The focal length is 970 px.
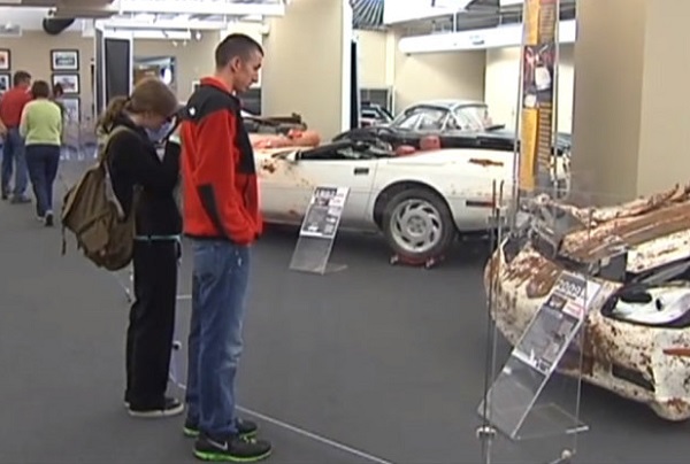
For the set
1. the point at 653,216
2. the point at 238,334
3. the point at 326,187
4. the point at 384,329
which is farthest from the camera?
the point at 326,187

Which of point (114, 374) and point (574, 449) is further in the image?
point (114, 374)

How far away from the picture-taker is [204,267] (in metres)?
3.57

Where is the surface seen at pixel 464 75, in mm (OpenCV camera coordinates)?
(3061, -4037, 24969)

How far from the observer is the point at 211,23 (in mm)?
19344

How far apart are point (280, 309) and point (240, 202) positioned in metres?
2.97

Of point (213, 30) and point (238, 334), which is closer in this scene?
point (238, 334)

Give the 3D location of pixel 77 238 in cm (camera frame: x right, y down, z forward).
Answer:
(-119, 3, 432)

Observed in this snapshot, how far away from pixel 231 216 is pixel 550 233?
6.92 feet

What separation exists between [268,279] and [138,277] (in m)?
3.30

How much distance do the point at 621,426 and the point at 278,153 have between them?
17.4 feet

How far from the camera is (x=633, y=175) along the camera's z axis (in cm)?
637

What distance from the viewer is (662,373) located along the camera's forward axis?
4.06m

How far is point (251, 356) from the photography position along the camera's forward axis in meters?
5.31

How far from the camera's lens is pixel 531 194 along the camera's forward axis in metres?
5.58

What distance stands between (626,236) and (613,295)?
0.46 metres

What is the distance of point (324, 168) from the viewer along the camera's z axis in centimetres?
838

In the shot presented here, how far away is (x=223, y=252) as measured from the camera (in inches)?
140

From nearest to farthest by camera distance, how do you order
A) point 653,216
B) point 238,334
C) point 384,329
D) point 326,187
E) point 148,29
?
point 238,334
point 653,216
point 384,329
point 326,187
point 148,29

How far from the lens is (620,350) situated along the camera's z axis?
4.16 meters

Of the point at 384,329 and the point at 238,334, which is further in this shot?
the point at 384,329

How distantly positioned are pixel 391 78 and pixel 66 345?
21247 mm

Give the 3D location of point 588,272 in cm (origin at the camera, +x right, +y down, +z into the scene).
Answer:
(110, 19, 440)
